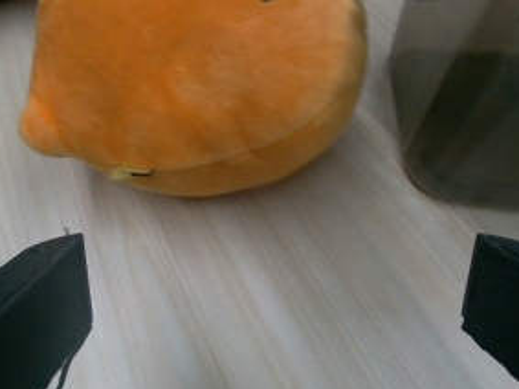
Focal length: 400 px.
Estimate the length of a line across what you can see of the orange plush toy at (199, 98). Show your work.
True size ≈ 13.4 cm
Opposite edges: (28, 98), (356, 98)
Apparent size = 356 - 28 = 328 px
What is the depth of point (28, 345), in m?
0.07
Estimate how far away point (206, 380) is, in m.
0.17
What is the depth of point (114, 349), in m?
0.17
